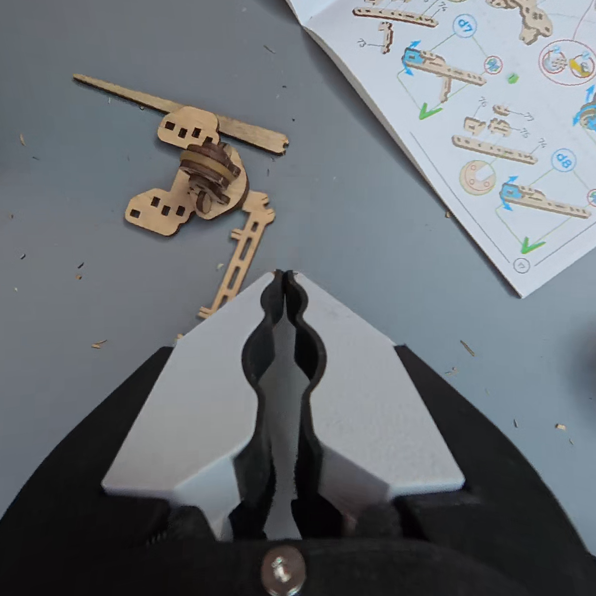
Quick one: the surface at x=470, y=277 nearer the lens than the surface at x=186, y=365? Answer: No
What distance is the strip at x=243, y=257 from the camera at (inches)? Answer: 6.5 inches
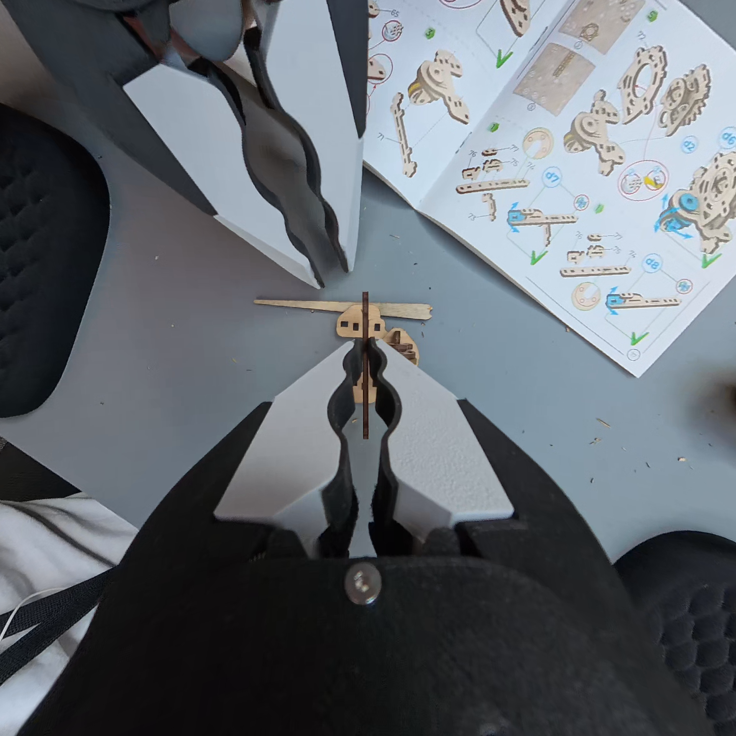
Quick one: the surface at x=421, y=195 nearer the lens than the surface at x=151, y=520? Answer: No
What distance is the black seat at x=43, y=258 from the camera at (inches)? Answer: 7.0 inches
